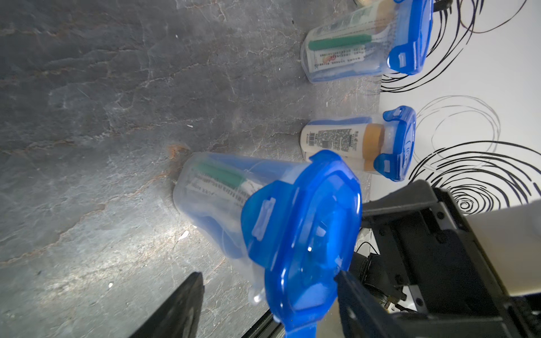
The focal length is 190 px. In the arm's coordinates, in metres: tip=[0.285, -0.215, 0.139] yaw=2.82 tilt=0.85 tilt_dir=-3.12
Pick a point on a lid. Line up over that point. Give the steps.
Lid: at (301, 234)
Where the gripper would land: (268, 278)
Gap right in the picture ≈ 0.008 m
Gap up in the picture ≈ 0.025 m
Picture right, in the arm's axes = (cos(yaw), sin(yaw)) = (cos(2.82), sin(2.82)) = (-0.949, 0.316)
Picture up, in the arm's axes = (-sin(yaw), cos(yaw)) = (-0.316, -0.949)
Move = gap right * picture right + gap up * picture up = 0.008 * (-0.949, 0.316) + 0.025 * (-0.316, -0.949) = (-0.015, -0.021) m
New position = tip + move = (0.285, -0.215) + (-0.015, -0.021) = (0.270, -0.236) m
Length of the move = sqrt((-0.015)^2 + (-0.021)^2) = 0.026 m
Already lined up (within 0.02 m)? 0.026 >= 0.02, so no
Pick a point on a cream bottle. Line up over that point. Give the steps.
Cream bottle: at (336, 140)
Where the gripper would land: (268, 278)
Gap right in the picture ≈ 0.207 m
Gap up in the picture ≈ 0.051 m
Picture right, in the arm's axes = (cos(yaw), sin(yaw)) = (cos(2.82), sin(2.82)) = (-0.949, 0.316)
Picture up, in the arm's axes = (-sin(yaw), cos(yaw)) = (-0.316, -0.949)
Move = gap right * picture right + gap up * picture up = 0.207 * (-0.949, 0.316) + 0.051 * (-0.316, -0.949) = (-0.213, 0.017) m
New position = tip + move = (0.285, -0.215) + (-0.213, 0.017) = (0.072, -0.198) m
Length of the move = sqrt((-0.213)^2 + 0.017^2) = 0.214 m
Already lined up (within 0.02 m)? 0.214 >= 0.02, so no
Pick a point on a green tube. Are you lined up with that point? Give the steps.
Green tube: at (339, 43)
Where the gripper would land: (268, 278)
Gap right in the picture ≈ 0.202 m
Gap up in the picture ≈ 0.169 m
Picture right, in the arm's axes = (cos(yaw), sin(yaw)) = (cos(2.82), sin(2.82)) = (-0.949, 0.316)
Picture up, in the arm's axes = (-sin(yaw), cos(yaw)) = (-0.316, -0.949)
Move = gap right * picture right + gap up * picture up = 0.202 * (-0.949, 0.316) + 0.169 * (-0.316, -0.949) = (-0.245, -0.097) m
New position = tip + move = (0.285, -0.215) + (-0.245, -0.097) = (0.040, -0.312) m
Length of the move = sqrt((-0.245)^2 + (-0.097)^2) = 0.264 m
Lined up (within 0.02 m)? 0.264 >= 0.02, so no
